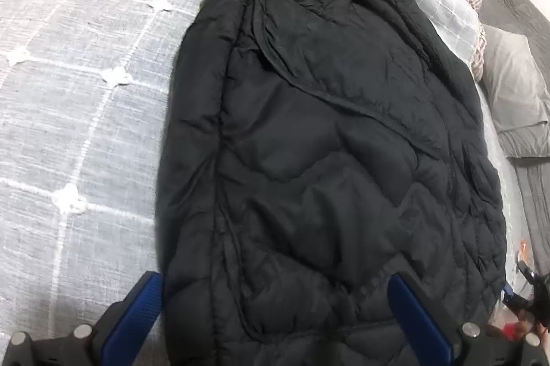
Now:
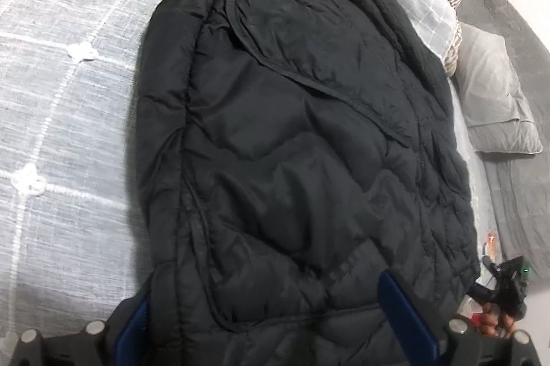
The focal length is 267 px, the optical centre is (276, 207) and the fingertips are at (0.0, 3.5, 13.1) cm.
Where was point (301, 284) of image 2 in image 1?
[331, 299]
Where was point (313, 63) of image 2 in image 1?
[341, 81]
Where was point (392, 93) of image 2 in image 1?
[420, 106]
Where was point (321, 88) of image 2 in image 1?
[350, 105]
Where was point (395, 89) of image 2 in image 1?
[422, 102]
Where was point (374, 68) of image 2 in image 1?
[401, 81]
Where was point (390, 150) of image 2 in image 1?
[420, 163]
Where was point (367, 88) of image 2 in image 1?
[395, 102]
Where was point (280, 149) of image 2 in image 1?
[310, 171]
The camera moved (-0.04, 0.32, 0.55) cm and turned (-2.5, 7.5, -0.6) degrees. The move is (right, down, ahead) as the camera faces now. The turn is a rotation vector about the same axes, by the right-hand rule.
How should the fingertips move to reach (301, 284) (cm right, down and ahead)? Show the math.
In image 1: (331, 299)
Lens distortion: small
With the camera's turn undone = (331, 299) rotated by (2.5, -7.5, 0.6) degrees = (294, 285)
Disparity in x = 294 - 301 = -7 px, too small to triangulate
Estimated depth ≈ 12.9 cm
Right of the camera = (x - centre x) × depth / focal length = (301 - 276) × 12.9 / 267 = 1.2 cm
Down from the camera = (y - centre y) × depth / focal length = (284 - 207) × 12.9 / 267 = 3.7 cm
Offset = (right, down, depth) - fingertips = (1.2, 3.7, 12.9) - (0.0, 3.5, 13.1) = (1.2, 0.2, -0.2) cm
Would the fingertips close on that exact spot? yes
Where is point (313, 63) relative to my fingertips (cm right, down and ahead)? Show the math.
In image 1: (341, 81)
Lens distortion: too large to triangulate
Estimated depth ≈ 15.0 cm
Right of the camera ≈ 2.3 cm
Down from the camera ≈ -9.1 cm
Offset = (right, down, depth) - fingertips = (2.3, -9.1, 15.0) - (0.0, 3.5, 13.1) = (2.3, -12.6, 1.9) cm
Would the fingertips close on that exact spot? no
